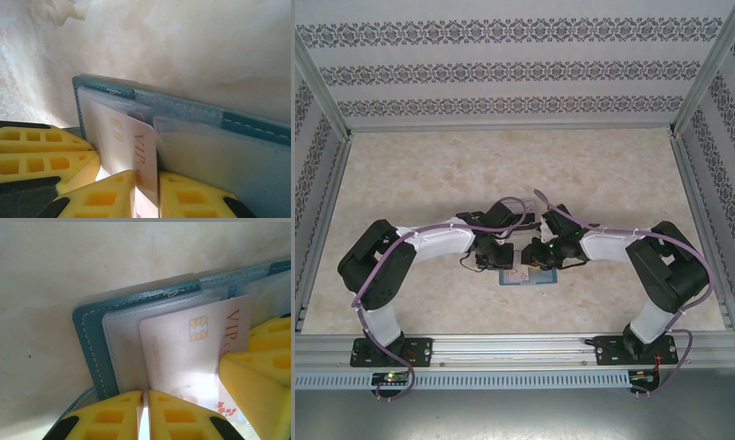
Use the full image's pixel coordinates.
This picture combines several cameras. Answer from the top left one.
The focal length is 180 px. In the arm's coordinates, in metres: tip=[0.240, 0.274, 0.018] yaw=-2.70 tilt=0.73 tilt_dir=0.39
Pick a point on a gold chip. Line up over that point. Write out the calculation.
Gold chip: at (117, 128)
Spot straight below the gripper: (146, 178)
Gap right in the picture ≈ -0.020 m
Gap up in the picture ≈ 0.023 m
Picture right, in the arm's axes = (cos(yaw), sin(yaw)) = (cos(-2.70), sin(-2.70)) = (-0.904, -0.427)
Picture up, in the arm's axes = (-sin(yaw), cos(yaw)) = (0.427, -0.904)
Move = gap right × picture right + gap up × picture up = -0.020 × (-0.904, -0.427) + 0.023 × (0.427, -0.904) = (0.028, -0.012) m
New position = tip + move = (0.240, 0.274) + (0.028, -0.012) = (0.268, 0.262) m
Distance to move = √(0.028² + (-0.012)²) = 0.030 m
Lined up to begin with (within 0.02 m)? 0.030 ≥ 0.02, so no
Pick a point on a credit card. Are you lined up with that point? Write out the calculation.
Credit card: at (122, 145)
Spot straight below the gripper: (146, 178)
Gap right in the picture ≈ -0.015 m
Gap up in the picture ≈ 0.015 m
Picture right, in the arm's axes = (cos(yaw), sin(yaw)) = (cos(-2.70), sin(-2.70)) = (-0.904, -0.427)
Picture up, in the arm's axes = (-sin(yaw), cos(yaw)) = (0.427, -0.904)
Move = gap right × picture right + gap up × picture up = -0.015 × (-0.904, -0.427) + 0.015 × (0.427, -0.904) = (0.020, -0.007) m
New position = tip + move = (0.240, 0.274) + (0.020, -0.007) = (0.260, 0.267) m
Distance to move = √(0.020² + (-0.007)²) = 0.021 m
Lined up (within 0.02 m)? 0.021 ≥ 0.02, so no
